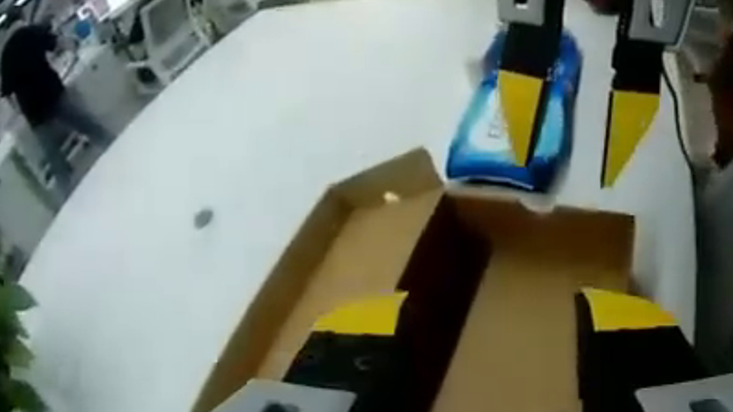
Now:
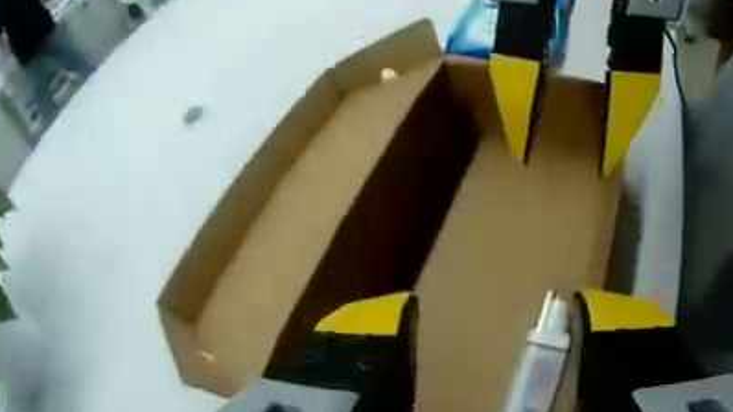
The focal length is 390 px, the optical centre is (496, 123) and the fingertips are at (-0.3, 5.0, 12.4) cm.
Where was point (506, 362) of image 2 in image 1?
out of view
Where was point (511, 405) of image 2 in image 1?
out of view
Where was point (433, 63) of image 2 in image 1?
[435, 194]
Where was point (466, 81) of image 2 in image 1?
[471, 208]
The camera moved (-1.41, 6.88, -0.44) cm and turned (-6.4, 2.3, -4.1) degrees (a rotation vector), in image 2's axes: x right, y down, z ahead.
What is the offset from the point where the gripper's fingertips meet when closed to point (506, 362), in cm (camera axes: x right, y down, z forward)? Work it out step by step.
Match in image 1: out of view, so can't triangulate
Estimated depth ~ 23.2 cm
Right of the camera ~ 0.7 cm
Down from the camera ~ 16.5 cm
From the fingertips = (right, down, depth) - fingertips = (0.7, 16.5, 23.2) - (-0.3, 5.0, 12.4) = (1.0, 11.5, 10.8) cm
Would closing now pinch that exact spot? no
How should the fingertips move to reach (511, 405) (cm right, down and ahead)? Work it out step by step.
Match in image 1: out of view, so can't triangulate
Estimated depth ~ 19.5 cm
Right of the camera ~ 0.9 cm
Down from the camera ~ 17.5 cm
From the fingertips = (right, down, depth) - fingertips = (0.9, 17.5, 19.5) - (-0.3, 5.0, 12.4) = (1.2, 12.5, 7.1) cm
Would closing now pinch that exact spot? no
